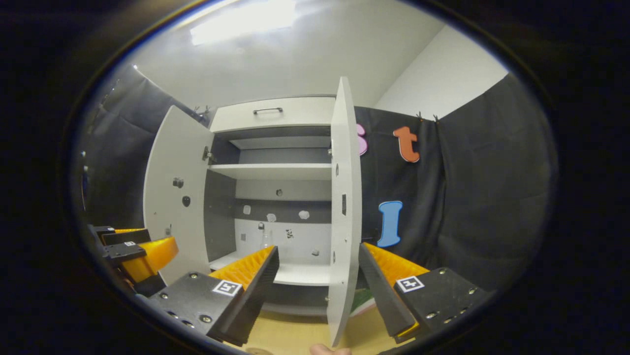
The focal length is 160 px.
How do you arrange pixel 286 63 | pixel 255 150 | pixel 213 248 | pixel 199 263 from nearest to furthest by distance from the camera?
pixel 199 263 < pixel 213 248 < pixel 255 150 < pixel 286 63

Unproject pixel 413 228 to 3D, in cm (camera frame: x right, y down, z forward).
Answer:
(59.6, 32.5, 79.4)

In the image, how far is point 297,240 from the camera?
0.740 m

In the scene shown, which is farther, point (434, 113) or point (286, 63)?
point (286, 63)

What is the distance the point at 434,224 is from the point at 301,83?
80.96 inches

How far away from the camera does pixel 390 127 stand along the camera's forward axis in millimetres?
859

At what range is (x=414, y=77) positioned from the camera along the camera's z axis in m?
1.055

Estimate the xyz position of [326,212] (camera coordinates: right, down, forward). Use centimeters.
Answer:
(5.0, 17.4, 76.0)

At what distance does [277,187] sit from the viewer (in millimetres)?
766

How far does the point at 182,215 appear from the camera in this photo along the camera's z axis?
34.9 centimetres

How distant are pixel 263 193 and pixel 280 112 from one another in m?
0.450

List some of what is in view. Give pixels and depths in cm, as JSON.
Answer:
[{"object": "bottle", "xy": [266, 238], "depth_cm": 73.3}]

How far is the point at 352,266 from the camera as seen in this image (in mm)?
191

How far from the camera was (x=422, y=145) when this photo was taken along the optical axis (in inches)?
32.87

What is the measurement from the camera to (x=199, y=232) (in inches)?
16.45

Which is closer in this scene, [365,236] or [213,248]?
[213,248]

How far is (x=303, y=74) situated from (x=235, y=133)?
1486 mm

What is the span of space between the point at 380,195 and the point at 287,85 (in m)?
1.751
